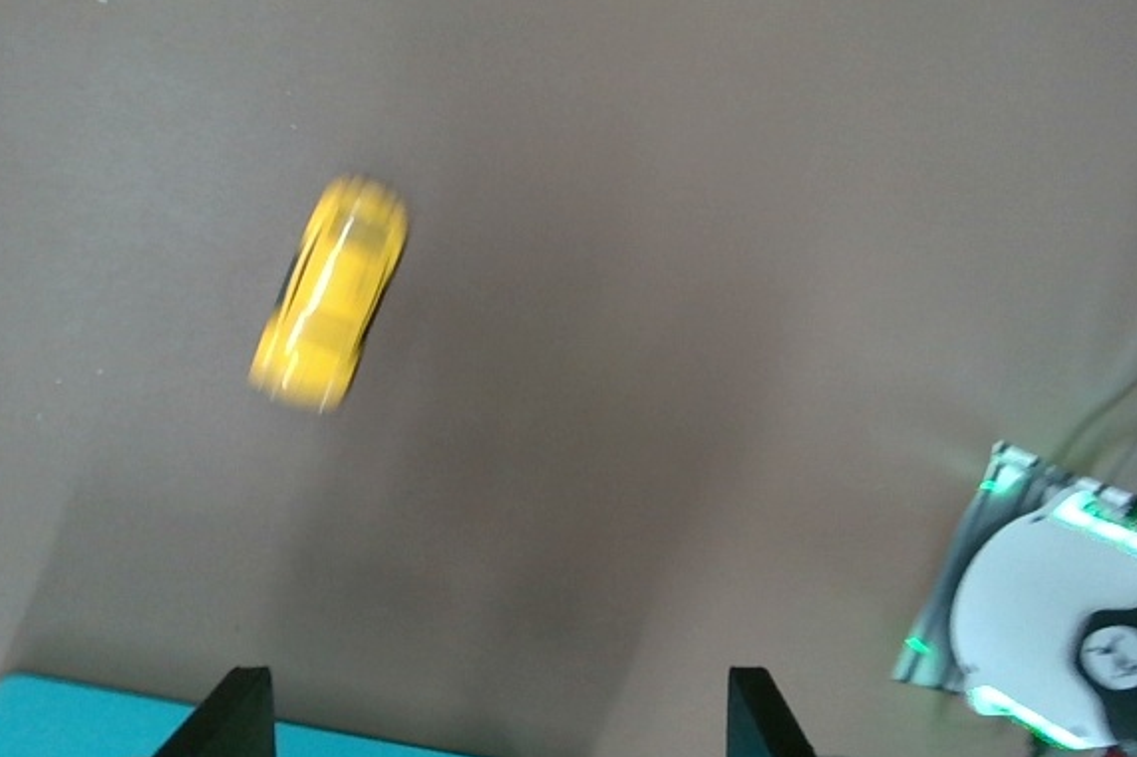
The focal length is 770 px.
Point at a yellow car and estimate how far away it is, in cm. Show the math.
Location: (356, 231)
Edge pixels: (289, 276), (374, 310)
Size in the image = √((374 − 289)² + (310 − 276)²) = 92 px
Physical size ≈ 4.4 cm
Depth = focal length × physical size / size in the image = 770 × 4.4 / 92 = 36.8 cm
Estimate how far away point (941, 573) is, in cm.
57.4
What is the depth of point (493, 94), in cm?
40.4
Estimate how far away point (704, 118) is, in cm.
44.4
